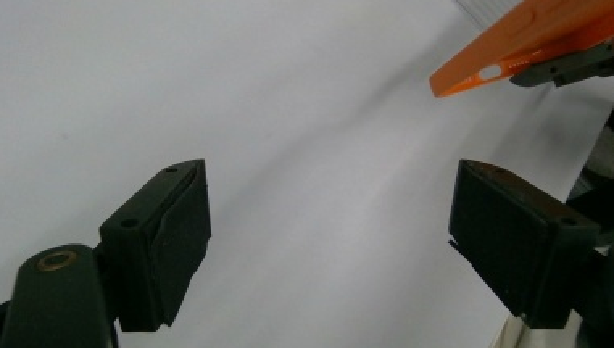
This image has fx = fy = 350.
**Question:** Depth-wise, which is further back, the spot at pixel (469, 76) or the spot at pixel (481, 131)?
**Answer:** the spot at pixel (481, 131)

**Question:** Depth-wise, which is further back, the spot at pixel (560, 107) or the spot at pixel (598, 260)?
**Answer:** the spot at pixel (560, 107)

**Question:** Depth-wise, which is further back, the spot at pixel (310, 150) or the spot at pixel (556, 178)?
**Answer:** the spot at pixel (556, 178)

**Question:** Distance of the spot at pixel (345, 337) from the lens?
**Answer:** 7.8 inches

**Question:** So how far is the spot at pixel (345, 337) from the spot at pixel (556, 178)?
**Answer:** 8.8 inches

